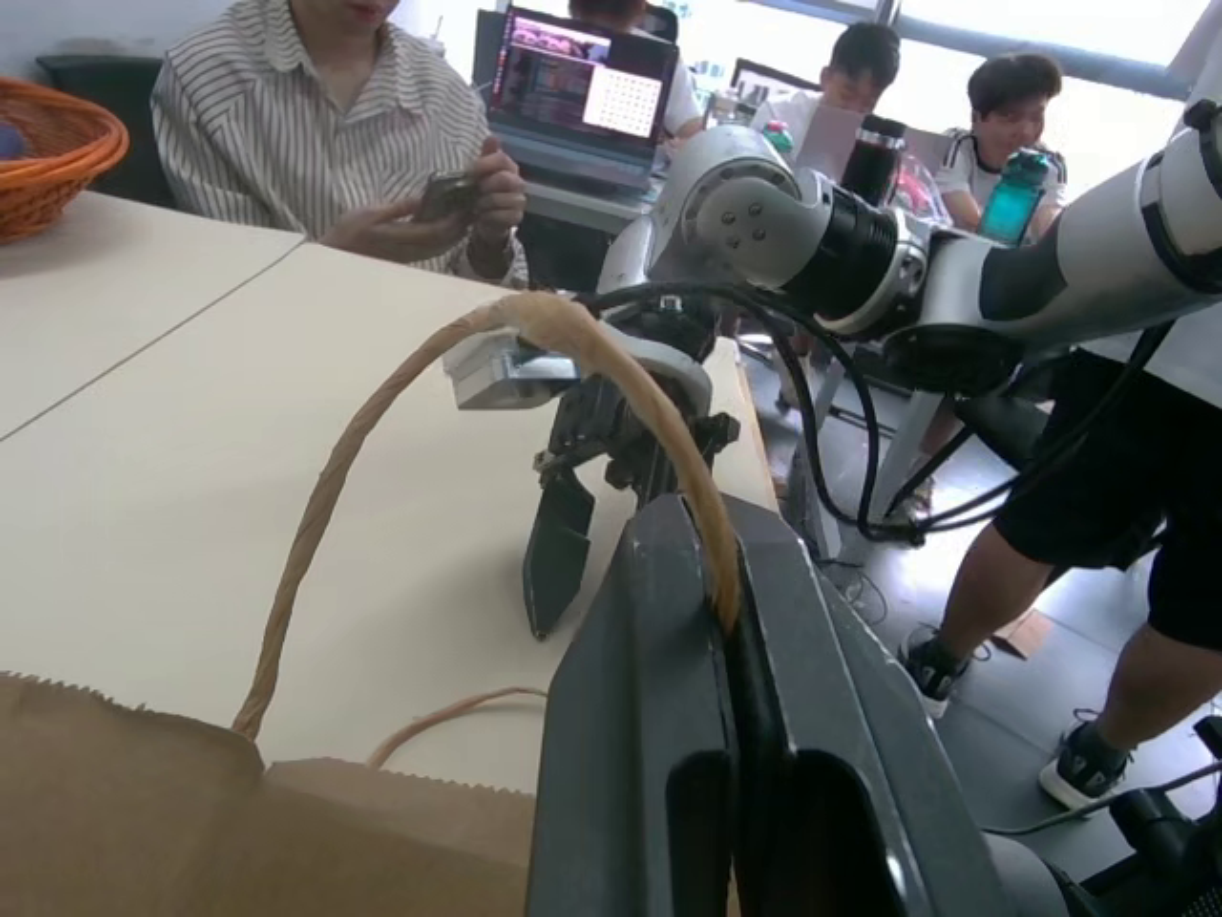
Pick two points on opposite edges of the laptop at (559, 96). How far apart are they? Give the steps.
Physical size ≈ 27.0 cm
Opposite edges: (494, 83), (660, 118)
Size in the image = √((660 − 494)² + (118 − 83)²) = 170 px
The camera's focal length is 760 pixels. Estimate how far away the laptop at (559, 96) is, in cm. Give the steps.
Depth = focal length × physical size ÷ size in the image = 760 × 27.0 ÷ 170 = 120.7 cm
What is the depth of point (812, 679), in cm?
6.1
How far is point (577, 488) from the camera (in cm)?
35.2
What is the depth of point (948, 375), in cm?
38.3
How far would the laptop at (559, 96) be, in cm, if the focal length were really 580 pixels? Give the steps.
Depth = focal length × physical size ÷ size in the image = 580 × 27.0 ÷ 170 = 92.1 cm
